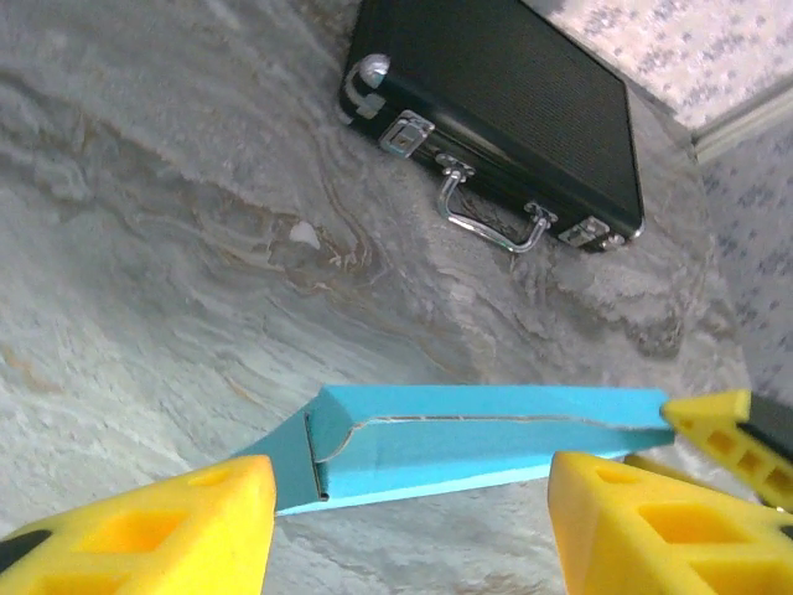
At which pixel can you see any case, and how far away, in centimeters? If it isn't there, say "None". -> (496, 112), 37.8 centimetres
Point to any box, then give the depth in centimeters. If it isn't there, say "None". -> (482, 440), 17.8 centimetres
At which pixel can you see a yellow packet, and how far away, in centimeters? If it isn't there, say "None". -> None
